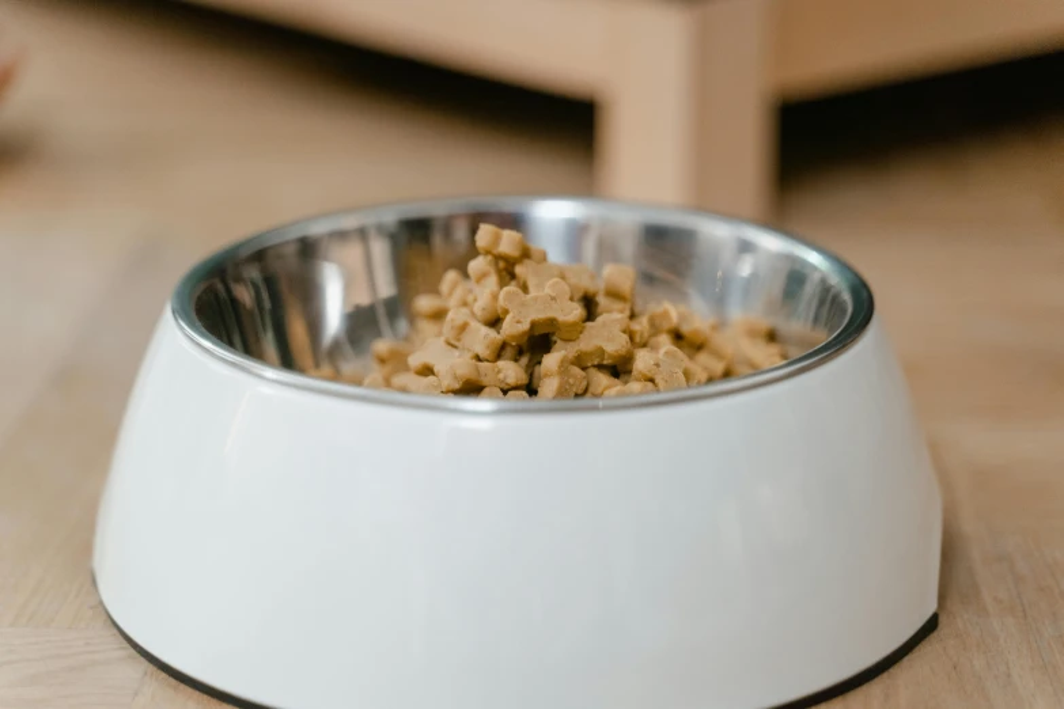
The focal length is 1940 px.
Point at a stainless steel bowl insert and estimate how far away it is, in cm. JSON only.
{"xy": [417, 241], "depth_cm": 44.9}
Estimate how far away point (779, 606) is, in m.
0.34
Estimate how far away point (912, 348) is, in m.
0.54
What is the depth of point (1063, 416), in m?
0.48
